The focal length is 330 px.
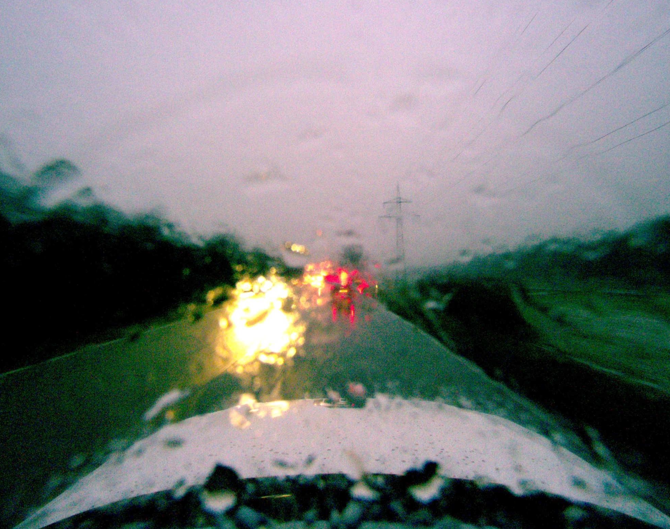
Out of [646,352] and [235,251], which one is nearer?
[646,352]

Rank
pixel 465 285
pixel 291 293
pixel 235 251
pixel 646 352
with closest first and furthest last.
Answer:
pixel 465 285, pixel 291 293, pixel 646 352, pixel 235 251

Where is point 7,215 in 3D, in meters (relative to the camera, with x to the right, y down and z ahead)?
(-10.71, -1.56, 10.86)

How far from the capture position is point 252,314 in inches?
651

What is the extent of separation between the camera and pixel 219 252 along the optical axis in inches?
1125

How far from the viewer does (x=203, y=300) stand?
25033mm

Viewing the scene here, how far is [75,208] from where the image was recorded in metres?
14.1

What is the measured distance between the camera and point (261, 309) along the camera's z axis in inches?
657

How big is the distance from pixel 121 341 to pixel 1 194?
7048mm

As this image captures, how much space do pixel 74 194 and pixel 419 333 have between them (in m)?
14.9

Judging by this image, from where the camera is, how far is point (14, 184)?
11447 millimetres

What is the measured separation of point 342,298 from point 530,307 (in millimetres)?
10760

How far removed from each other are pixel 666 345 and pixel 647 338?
249cm

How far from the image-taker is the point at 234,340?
794 cm

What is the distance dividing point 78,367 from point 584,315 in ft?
134

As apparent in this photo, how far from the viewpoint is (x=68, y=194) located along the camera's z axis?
1406 centimetres

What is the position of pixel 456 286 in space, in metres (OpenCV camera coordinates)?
(5.93, 1.08, 16.00)

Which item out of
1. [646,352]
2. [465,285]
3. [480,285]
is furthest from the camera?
[646,352]

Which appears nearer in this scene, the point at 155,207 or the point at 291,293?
the point at 291,293

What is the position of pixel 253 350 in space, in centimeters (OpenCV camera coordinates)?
(-171, 179, 688)

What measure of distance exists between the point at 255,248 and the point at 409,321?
4196 centimetres

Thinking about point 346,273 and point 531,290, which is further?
point 346,273

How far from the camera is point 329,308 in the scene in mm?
20417
